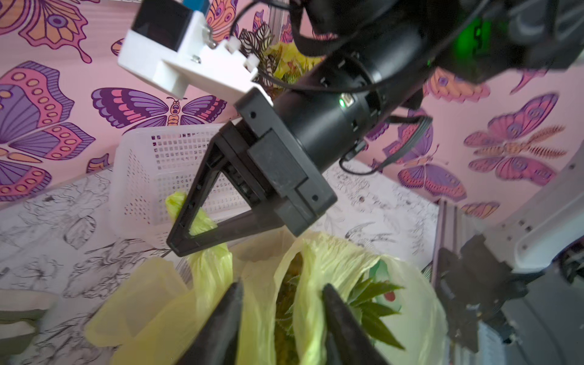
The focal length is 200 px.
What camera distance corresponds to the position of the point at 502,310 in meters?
0.42

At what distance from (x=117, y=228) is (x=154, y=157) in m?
0.23

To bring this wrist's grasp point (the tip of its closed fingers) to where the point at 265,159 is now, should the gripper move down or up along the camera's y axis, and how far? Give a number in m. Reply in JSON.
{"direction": "up", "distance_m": 0.059}

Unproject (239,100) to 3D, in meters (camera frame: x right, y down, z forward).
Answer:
(-0.019, -0.032, 0.089)

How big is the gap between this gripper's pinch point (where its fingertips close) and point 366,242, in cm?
43.9

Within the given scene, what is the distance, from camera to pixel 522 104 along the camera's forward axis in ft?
1.53

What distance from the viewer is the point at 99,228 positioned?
1.245 feet

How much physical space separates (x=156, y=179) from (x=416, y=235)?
25.72 inches

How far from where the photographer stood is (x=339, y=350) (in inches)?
2.61

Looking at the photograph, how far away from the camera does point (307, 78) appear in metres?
0.13

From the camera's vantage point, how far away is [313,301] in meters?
0.08

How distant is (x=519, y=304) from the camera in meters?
0.44

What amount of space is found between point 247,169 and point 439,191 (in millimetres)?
736

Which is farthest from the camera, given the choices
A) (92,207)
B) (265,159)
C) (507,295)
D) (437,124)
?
(437,124)

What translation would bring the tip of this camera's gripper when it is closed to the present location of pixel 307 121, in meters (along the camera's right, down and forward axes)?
(0.013, -0.080, 0.018)

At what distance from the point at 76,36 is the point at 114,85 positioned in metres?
0.10

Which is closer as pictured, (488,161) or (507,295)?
(507,295)

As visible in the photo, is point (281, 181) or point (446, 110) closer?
point (281, 181)

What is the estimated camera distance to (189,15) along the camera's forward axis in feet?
0.36

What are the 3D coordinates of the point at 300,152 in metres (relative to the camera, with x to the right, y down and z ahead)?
(0.008, -0.011, 0.093)

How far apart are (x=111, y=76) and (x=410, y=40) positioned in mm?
561

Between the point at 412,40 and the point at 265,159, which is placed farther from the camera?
the point at 412,40

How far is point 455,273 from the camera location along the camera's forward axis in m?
0.40

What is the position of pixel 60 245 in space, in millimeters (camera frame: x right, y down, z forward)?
(-376, 106, 346)

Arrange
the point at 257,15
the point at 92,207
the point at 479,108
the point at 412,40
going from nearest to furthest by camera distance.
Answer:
1. the point at 412,40
2. the point at 92,207
3. the point at 479,108
4. the point at 257,15

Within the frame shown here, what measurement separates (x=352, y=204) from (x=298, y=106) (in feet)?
1.61

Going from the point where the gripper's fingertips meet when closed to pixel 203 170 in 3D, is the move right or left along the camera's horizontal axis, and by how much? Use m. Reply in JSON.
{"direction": "left", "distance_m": 0.048}
